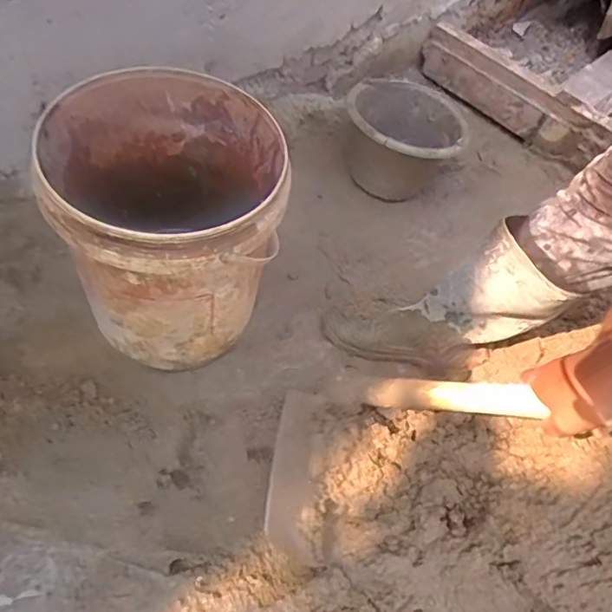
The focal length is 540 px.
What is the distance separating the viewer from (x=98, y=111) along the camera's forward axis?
29.05 inches

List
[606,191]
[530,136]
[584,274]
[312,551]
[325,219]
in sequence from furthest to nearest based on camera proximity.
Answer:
[530,136] > [325,219] > [312,551] > [584,274] > [606,191]

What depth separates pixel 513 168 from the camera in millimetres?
1247

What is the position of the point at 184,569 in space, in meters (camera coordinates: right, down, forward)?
(-0.167, 0.361, 0.741)

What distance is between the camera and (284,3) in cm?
100.5

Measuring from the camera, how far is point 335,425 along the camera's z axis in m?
0.802

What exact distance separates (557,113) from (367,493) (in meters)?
0.930

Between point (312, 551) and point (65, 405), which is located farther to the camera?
point (65, 405)

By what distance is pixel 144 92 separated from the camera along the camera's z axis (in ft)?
2.476

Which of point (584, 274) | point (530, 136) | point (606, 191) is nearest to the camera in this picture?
point (606, 191)

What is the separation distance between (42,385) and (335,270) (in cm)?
54.2

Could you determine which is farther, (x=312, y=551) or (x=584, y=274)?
(x=312, y=551)

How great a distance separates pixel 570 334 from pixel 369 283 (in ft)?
1.171

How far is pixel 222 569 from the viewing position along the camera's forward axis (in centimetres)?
74.4

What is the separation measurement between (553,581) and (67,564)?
63.0 cm

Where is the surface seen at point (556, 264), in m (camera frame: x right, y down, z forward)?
(0.310, -0.051, 0.670)

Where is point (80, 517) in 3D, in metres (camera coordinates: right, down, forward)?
(-0.316, 0.296, 0.759)

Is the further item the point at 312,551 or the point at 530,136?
the point at 530,136

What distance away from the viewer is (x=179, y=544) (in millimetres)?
762

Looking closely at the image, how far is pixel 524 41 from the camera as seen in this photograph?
1540 mm

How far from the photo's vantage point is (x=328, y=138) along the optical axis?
1.214 m

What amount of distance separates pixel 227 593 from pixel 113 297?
1.397ft

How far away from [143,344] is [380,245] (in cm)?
51.9
